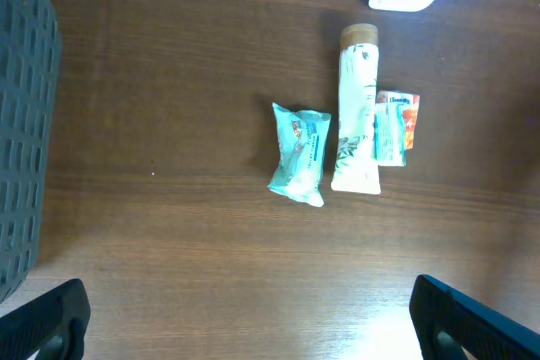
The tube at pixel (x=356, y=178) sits 40 centimetres from the camera.
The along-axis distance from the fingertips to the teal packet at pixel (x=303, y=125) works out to 31 centimetres.
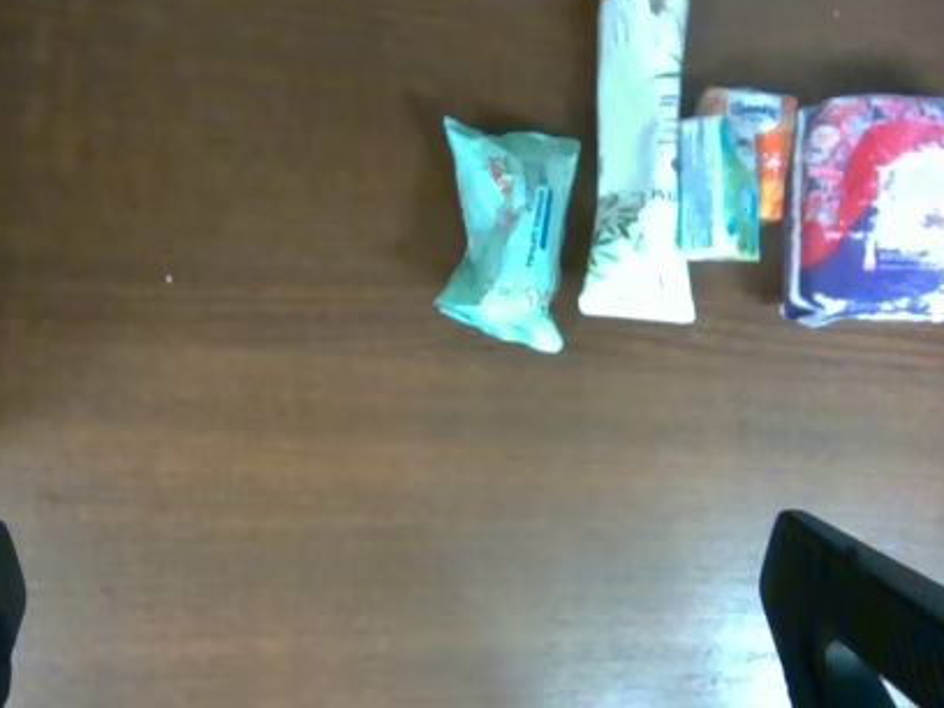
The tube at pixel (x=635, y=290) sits 40 centimetres from the camera.
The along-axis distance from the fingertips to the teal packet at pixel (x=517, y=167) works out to 31 centimetres.
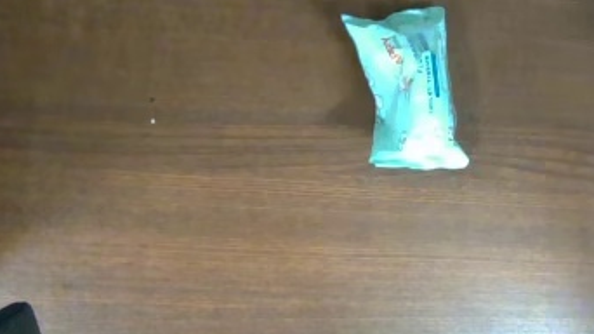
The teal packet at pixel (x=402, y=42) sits 40 centimetres from the camera.
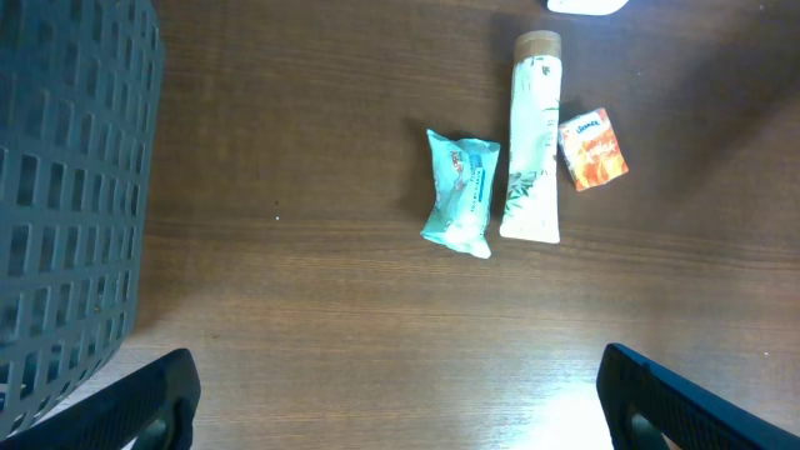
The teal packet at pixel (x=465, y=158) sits 40 centimetres from the camera.
